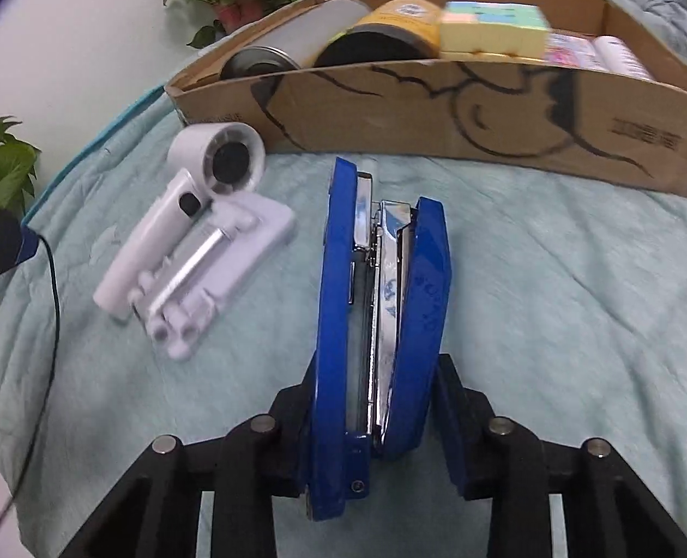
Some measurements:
Depth estimate for the spot at pixel (439, 151), please. (in millimeters) Roughly is fine. Digits only.
Answer:
186
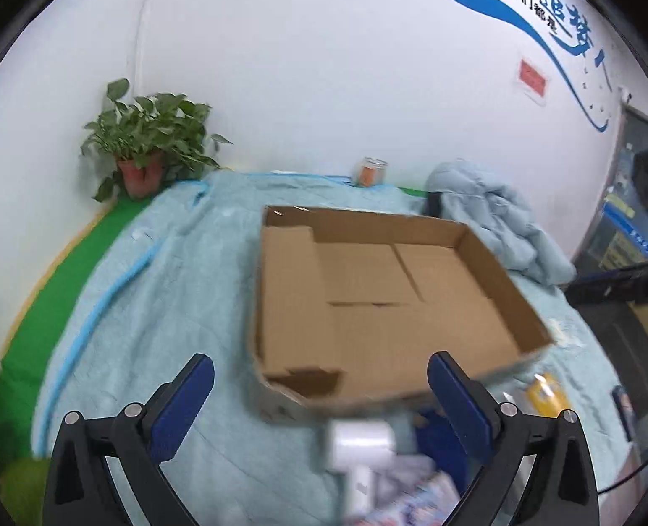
Depth estimate for the spot at pixel (186, 280), please. (in millimeters) Roughly is fine. Digits only.
Answer:
399
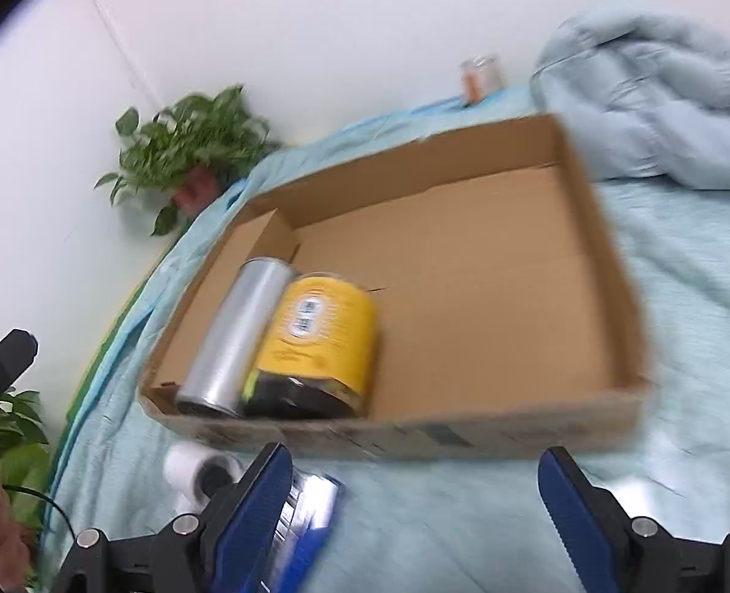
Depth estimate for the spot at pixel (135, 92), please. (in millimeters) Roughly is fine. Digits only.
Answer:
799
